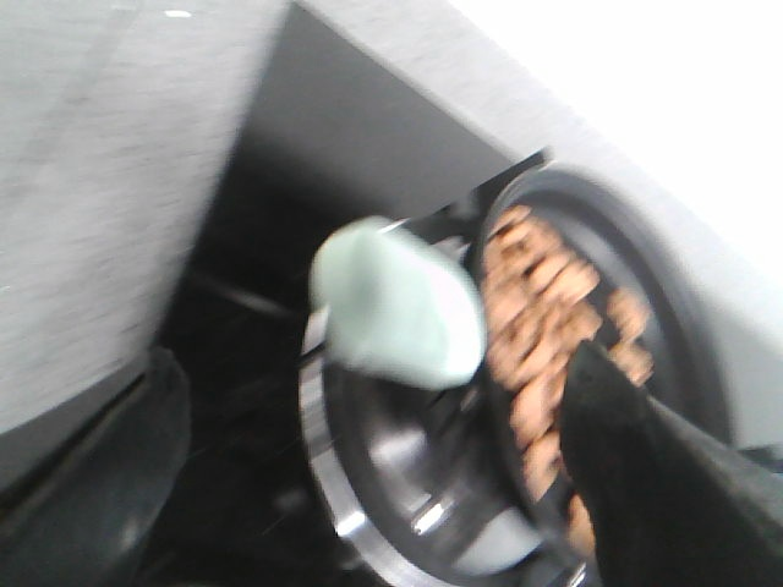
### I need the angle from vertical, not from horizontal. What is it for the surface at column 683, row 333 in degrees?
42

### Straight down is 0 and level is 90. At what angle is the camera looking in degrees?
44

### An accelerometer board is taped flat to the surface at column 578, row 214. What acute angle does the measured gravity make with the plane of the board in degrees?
37

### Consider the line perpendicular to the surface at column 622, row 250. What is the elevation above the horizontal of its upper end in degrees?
36

